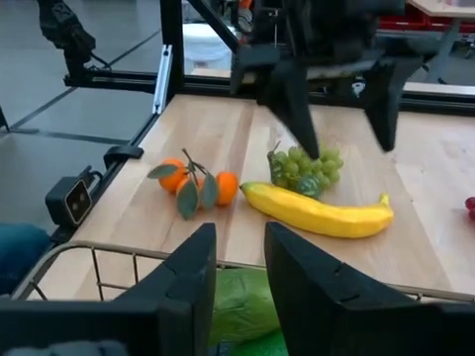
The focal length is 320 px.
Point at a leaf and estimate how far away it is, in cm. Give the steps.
Position in the image: (188, 194)
Edges: (187, 182), (187, 219)
Span in pixels = 219 - 182 = 37 px
True span: about 4.5 cm
Distance from the camera = focal length * true span / span in pixels = 320 * 4.5 / 37 = 38.9 cm
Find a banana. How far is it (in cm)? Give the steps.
Position in the image: (337, 222)
Edges: (251, 205), (391, 218)
Span in pixels = sqrt((391 - 251)^2 + (218 - 205)^2) = 141 px
True span: about 16.5 cm
Distance from the camera = focal length * true span / span in pixels = 320 * 16.5 / 141 = 37.4 cm
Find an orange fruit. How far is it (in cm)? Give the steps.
Position in the image: (225, 178)
Edges: (226, 171), (228, 204)
Span in pixels = sqrt((228 - 226)^2 + (204 - 171)^2) = 33 px
True span: about 4.2 cm
Distance from the camera = focal length * true span / span in pixels = 320 * 4.2 / 33 = 40.7 cm
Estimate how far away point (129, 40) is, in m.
3.967
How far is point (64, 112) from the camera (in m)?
2.547
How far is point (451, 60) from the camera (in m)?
3.358
